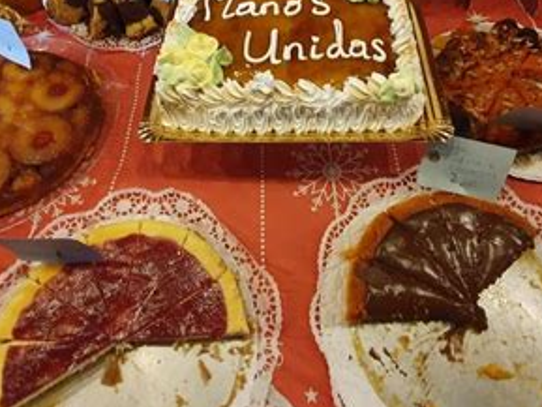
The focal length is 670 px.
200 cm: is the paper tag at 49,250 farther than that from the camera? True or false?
false
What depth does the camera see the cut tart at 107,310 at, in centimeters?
About 61.5 cm.
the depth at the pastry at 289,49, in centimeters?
70.6 cm.
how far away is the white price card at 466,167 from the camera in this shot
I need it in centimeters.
Roughly 68.5 cm.
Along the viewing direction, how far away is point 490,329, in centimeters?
Its depth is about 60.4 cm.
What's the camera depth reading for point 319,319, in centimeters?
The camera is 62.0 cm from point 319,319.
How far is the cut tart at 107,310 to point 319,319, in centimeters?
Roughly 19.4 cm in a straight line.
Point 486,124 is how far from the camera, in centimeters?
About 71.4 cm.
